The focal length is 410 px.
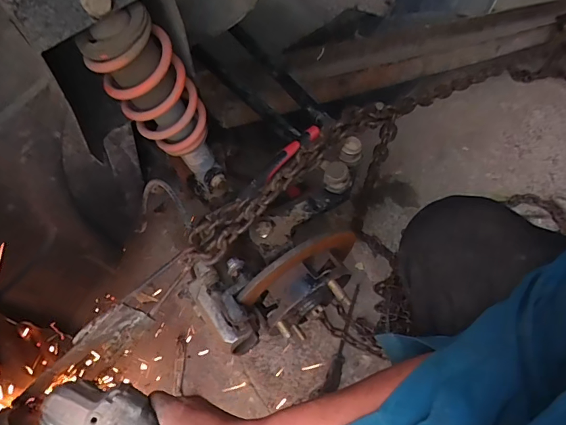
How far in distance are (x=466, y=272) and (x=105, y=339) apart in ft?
1.291

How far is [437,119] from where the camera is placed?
3.300 feet

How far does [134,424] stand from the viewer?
40.9 centimetres

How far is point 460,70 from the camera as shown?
957mm

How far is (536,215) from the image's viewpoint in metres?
0.927

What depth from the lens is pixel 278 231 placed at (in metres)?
0.539

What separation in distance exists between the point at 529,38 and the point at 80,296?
1.124 meters

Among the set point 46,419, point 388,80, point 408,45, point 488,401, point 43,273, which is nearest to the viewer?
point 488,401

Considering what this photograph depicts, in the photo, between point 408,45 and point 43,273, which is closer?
point 43,273

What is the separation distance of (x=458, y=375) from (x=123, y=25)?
1.343 ft

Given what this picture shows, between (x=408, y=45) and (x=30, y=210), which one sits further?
(x=408, y=45)

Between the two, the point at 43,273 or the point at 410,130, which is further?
the point at 410,130

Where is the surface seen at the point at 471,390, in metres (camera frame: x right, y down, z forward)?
(0.151, 0.142, 0.336)

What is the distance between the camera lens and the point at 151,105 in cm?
42.8

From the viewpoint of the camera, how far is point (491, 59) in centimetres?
99.1

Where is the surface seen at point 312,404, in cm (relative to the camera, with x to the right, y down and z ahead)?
(2.9, 19.2, 41.1)

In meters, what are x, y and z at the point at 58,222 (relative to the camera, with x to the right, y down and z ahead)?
(-0.291, 0.013, 0.518)

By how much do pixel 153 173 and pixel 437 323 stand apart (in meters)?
0.480

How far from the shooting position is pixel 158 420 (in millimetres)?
430

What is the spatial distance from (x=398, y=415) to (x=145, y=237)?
652mm

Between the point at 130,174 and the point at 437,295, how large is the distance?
0.436m

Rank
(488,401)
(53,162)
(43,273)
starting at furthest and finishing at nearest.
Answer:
(43,273) > (53,162) > (488,401)

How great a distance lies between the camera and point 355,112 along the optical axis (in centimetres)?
55.1
